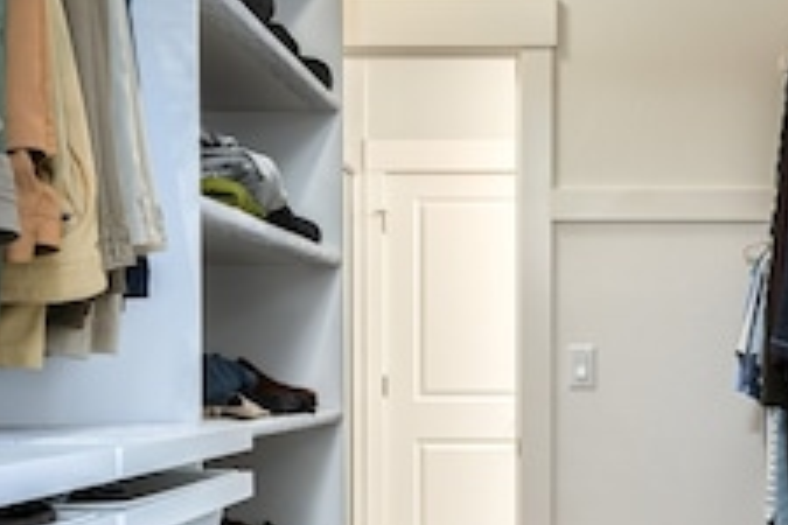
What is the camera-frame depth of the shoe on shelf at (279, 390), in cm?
236.7
